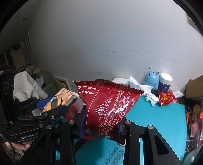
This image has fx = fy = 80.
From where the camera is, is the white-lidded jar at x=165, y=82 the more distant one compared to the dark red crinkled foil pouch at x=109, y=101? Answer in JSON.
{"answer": true}
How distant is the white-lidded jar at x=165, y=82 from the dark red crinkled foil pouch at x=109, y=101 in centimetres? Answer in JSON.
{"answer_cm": 35.3}
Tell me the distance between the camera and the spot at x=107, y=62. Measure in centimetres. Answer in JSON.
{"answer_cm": 46.8}
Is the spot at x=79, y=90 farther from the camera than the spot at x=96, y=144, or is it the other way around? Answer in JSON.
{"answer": "spot at x=96, y=144"}
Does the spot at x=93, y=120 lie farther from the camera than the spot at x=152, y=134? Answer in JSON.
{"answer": true}
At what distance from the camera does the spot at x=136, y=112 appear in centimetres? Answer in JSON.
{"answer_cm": 27.5}
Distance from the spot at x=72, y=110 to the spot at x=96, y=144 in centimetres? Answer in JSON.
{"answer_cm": 15.3}
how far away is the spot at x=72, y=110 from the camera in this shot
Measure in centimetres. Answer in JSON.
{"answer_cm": 27.1}
